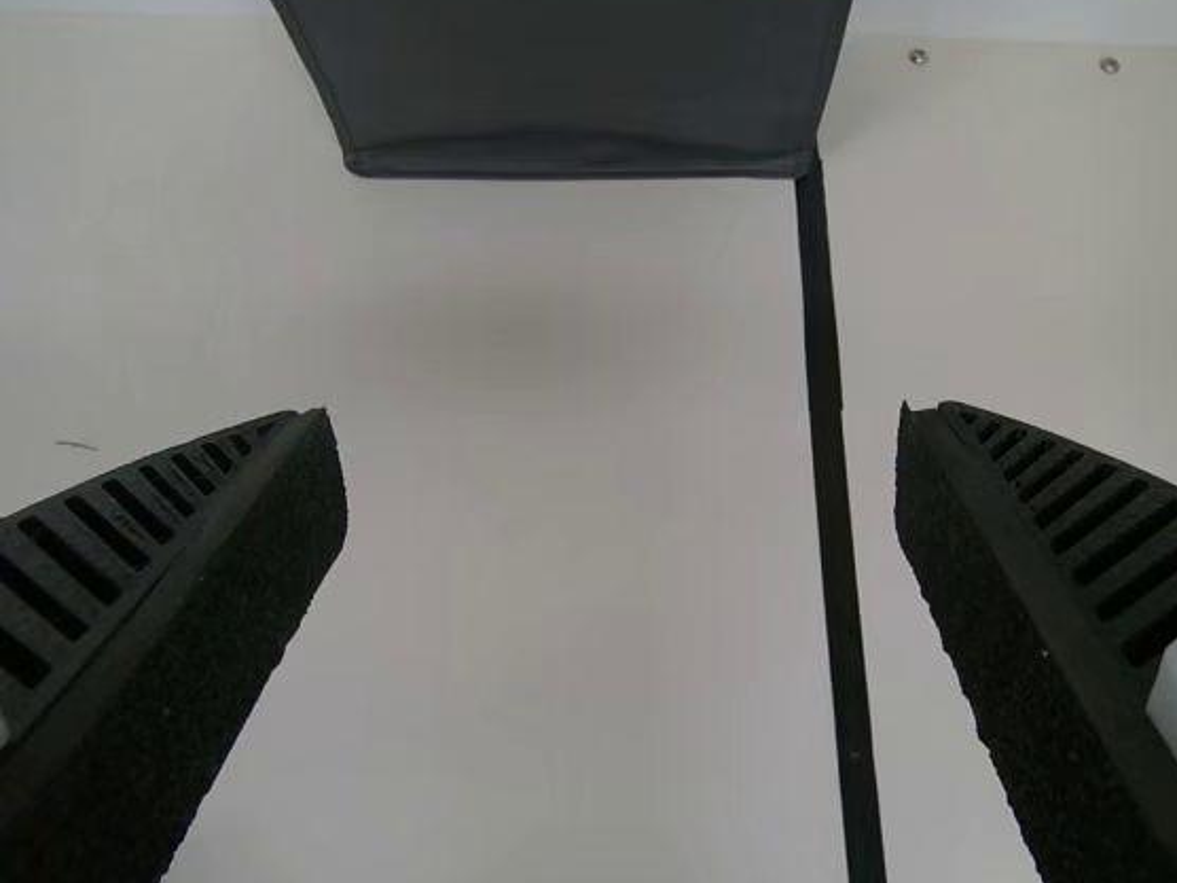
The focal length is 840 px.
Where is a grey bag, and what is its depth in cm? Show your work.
Position in the image: (572, 60)
Edge pixels: (284, 24), (845, 24)
Size in the image = 845 - 284 = 561 px
Real size ≈ 29.0 cm
Depth = focal length × real size / size in the image = 840 × 29.0 / 561 = 43.4 cm
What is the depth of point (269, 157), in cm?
52.8
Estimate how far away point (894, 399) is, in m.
0.48
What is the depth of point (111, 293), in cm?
48.3
